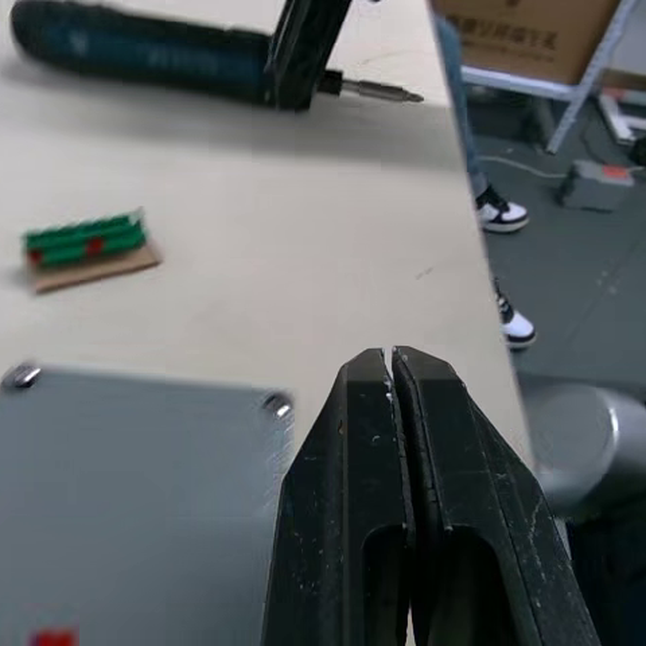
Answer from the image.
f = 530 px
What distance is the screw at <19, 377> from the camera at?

About 13.8 cm.

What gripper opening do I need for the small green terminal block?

About 1.5 cm.

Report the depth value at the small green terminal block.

About 21.9 cm.

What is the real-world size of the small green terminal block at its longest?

About 4.6 cm.

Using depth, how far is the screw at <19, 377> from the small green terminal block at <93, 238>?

About 9.6 cm.

